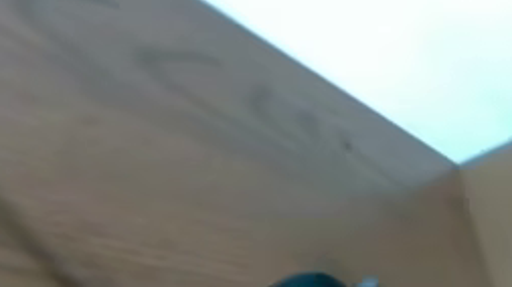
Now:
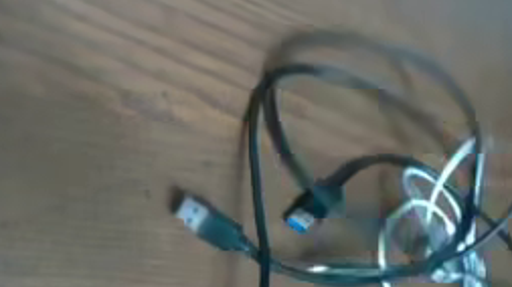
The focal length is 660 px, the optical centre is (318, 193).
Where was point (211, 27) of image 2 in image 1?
[29, 272]
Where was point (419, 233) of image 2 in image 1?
out of view
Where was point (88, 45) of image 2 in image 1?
out of view
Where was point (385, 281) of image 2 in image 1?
out of view
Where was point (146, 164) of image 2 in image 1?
out of view
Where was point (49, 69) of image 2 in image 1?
out of view
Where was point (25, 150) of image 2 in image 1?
out of view
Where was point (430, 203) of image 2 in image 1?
out of view
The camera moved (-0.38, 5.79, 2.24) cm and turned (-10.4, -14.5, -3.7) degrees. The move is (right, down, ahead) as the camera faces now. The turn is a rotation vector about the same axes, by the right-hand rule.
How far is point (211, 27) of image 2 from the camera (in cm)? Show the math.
Same point in image 1: (29, 272)
Lens distortion: small
With the camera's turn undone = (29, 272) rotated by (10.4, 14.5, 3.7) degrees = (212, 138)
Shift in y = 138 - 27 = 111 px
Pixels from centre = 138 - 193 = -55 px
Depth = (focal length * move down - pixels from centre * move ahead) / shift = (660 * 5.79 - (-55) * 2.24) / 111 = (3821.4 - (-123.2)) / 111 = 3944.6 / 111 = 35.5 cm
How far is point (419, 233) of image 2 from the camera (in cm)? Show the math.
Same point in image 1: out of view, so can't triangulate
Depth ≈ 43.8 cm
